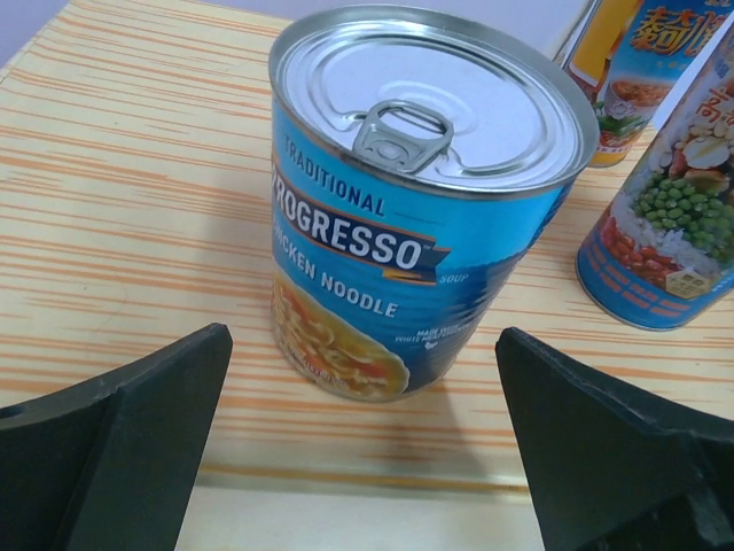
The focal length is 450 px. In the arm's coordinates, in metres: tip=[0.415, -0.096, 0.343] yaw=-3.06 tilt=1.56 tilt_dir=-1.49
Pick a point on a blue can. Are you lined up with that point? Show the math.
Blue can: pixel (431, 140)
Going straight down, the gripper lands at: (359, 338)
Error right in the picture: about 0.002 m
Error up in the picture: about 0.009 m
Picture right, in the arm's axes = (cos(yaw), sin(yaw)) = (cos(-3.06), sin(-3.06)) = (-0.997, -0.082)
Picture up, in the arm's axes = (-sin(yaw), cos(yaw)) = (0.082, -0.997)
Move = error right * picture right + error up * picture up = 0.002 * (-0.997, -0.082) + 0.009 * (0.082, -0.997) = (-0.001, -0.009) m
New position = tip + move = (0.415, -0.096) + (-0.001, -0.009) = (0.414, -0.105) m
Length of the move = sqrt((-0.001)^2 + (-0.009)^2) = 0.009 m
Lined up (within 0.02 m)? 0.009 < 0.02, so yes
